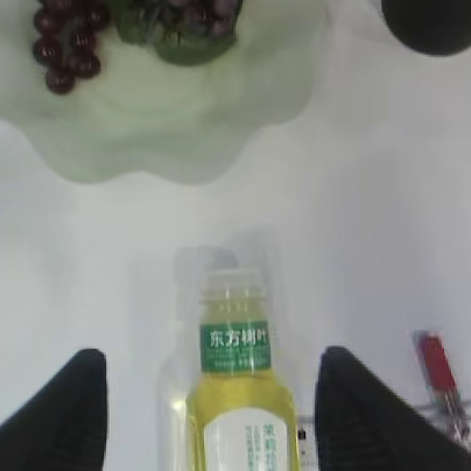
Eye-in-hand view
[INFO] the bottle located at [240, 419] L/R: Right
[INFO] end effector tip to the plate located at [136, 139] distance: 0.28 metres
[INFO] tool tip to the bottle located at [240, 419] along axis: 0.15 metres
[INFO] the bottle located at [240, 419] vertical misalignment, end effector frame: 0.13 metres down
